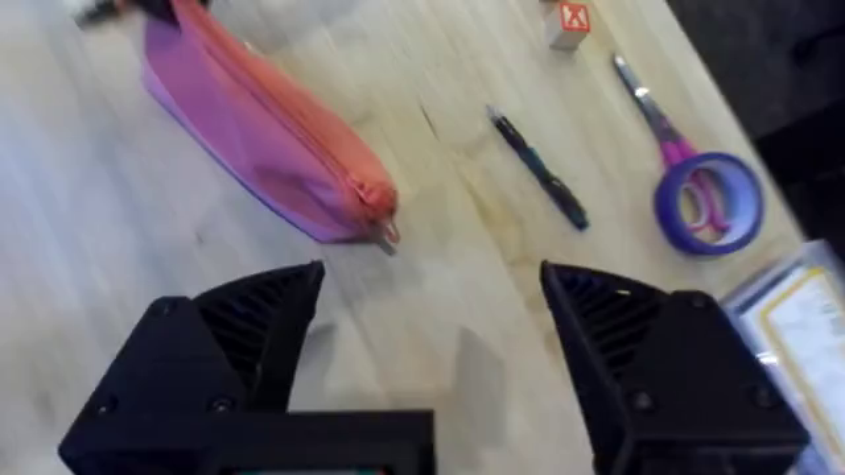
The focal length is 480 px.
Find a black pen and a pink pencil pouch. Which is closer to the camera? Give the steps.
Black pen: pixel (561, 195), depth ≈ 44.1 cm
Pink pencil pouch: pixel (283, 144), depth ≈ 31.3 cm
Depths: 31.3 < 44.1
Answer: pink pencil pouch
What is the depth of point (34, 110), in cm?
35.9
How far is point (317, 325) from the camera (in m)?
0.372
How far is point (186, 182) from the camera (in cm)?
37.3
